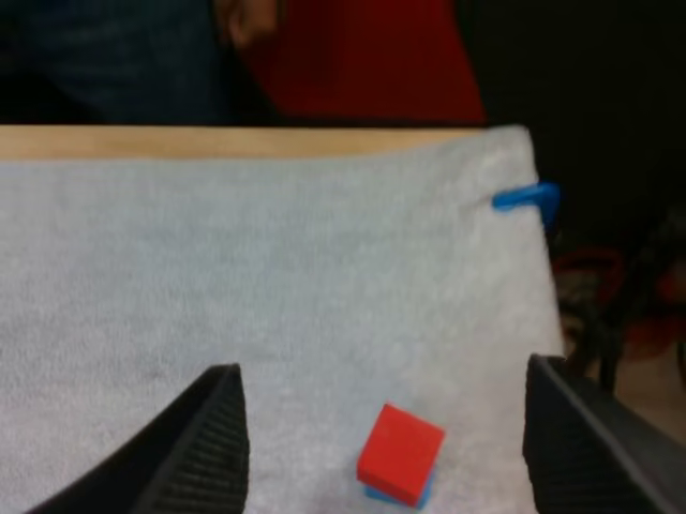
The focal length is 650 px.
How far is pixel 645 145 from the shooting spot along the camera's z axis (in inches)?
39.10

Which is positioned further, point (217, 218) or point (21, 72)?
point (21, 72)

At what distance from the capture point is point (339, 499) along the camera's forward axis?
432mm

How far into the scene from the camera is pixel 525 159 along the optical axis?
1.885 ft

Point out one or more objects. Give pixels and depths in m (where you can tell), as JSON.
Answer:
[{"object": "red cube", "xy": [400, 452], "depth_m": 0.371}, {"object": "blue cube", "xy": [422, 497]}]

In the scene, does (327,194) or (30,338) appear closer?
(30,338)

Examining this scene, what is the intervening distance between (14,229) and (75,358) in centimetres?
13.2

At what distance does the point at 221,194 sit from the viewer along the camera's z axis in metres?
0.552

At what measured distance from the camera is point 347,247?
52.8 cm

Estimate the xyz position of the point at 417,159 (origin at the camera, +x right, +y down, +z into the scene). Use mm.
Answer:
(59, -95, 573)

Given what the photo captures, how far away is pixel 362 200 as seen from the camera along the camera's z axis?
551 millimetres

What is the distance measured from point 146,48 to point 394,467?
1.485ft

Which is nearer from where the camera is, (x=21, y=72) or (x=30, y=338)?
(x=30, y=338)

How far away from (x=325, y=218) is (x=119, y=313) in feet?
0.580

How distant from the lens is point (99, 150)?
0.575 metres

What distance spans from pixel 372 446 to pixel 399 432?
17 mm

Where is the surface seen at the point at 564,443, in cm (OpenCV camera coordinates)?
(3.4, 2.8, 10.5)

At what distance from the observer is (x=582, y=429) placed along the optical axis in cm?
9.7
